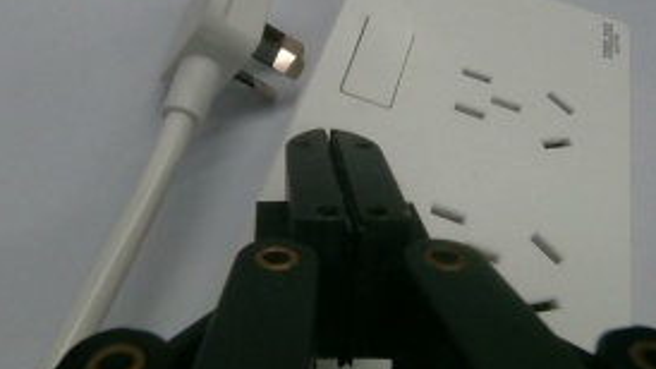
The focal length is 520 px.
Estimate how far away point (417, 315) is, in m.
0.07
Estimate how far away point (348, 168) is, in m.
0.09
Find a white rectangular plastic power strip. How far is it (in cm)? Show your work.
Pixel: (472, 73)
Edge pixels: (321, 59), (627, 196)
Apparent size = sqrt((627 - 321)^2 + (196 - 59)^2) = 335 px
Physical size: about 8.3 cm
Depth = focal length * physical size / apparent size = 520 * 8.3 / 335 = 12.9 cm
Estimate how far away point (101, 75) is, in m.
0.16
